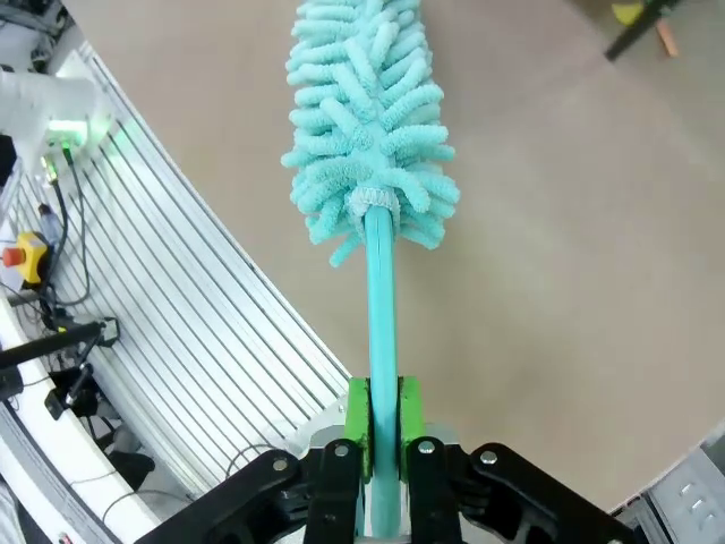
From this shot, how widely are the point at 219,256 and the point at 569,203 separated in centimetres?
45.7

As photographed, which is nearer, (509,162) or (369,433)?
(369,433)

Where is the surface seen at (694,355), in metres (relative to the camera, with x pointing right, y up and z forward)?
(0.344, -0.076, 0.315)

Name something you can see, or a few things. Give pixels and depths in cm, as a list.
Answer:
- turquoise fluffy duster (368, 126): 13.9 cm

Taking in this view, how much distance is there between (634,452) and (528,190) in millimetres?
303

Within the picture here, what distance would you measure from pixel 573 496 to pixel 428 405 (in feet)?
1.031

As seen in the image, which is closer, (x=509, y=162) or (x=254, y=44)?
(x=509, y=162)

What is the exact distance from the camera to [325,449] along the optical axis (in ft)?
0.337

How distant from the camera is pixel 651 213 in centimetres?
30.8

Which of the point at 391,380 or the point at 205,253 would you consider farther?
the point at 205,253

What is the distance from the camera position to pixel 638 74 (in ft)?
0.944

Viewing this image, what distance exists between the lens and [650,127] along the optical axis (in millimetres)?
295

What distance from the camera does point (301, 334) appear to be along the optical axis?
55.2 cm

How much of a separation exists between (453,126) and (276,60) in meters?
0.187

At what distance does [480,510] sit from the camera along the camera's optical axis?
0.306ft

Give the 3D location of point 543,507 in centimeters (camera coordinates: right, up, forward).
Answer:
(4.2, -5.1, 7.7)

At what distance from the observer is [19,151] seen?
19.90 inches

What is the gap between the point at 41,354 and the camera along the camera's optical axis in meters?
0.401
